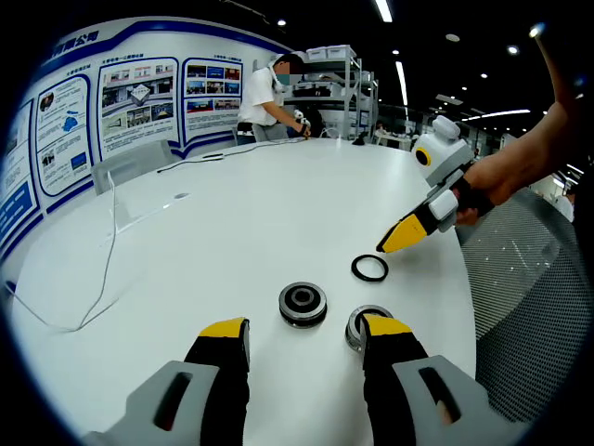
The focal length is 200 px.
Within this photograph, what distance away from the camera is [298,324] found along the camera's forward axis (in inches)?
6.13

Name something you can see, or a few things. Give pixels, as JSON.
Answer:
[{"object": "poster wall", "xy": [140, 94]}]

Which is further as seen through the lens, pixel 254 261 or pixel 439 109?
pixel 439 109

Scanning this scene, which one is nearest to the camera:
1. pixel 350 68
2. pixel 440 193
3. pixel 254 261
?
pixel 440 193

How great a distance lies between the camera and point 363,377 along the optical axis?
0.375 feet

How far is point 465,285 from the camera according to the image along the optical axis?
18.4 centimetres

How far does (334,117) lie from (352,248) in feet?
8.856

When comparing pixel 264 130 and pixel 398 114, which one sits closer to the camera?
pixel 264 130

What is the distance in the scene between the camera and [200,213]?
1.129 ft

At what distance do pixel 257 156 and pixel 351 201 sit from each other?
0.578 meters

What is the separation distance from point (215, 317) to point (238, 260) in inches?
3.37

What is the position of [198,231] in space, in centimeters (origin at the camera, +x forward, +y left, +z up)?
(28.7, 16.8, -0.5)

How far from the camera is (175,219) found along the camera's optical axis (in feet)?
1.055

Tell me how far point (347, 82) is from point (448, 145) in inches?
92.12

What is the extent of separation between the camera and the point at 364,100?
9.563 feet

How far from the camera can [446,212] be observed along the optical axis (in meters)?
0.165

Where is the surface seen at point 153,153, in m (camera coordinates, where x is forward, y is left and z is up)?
(0.748, 0.766, 0.385)

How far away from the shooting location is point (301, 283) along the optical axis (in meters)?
0.180
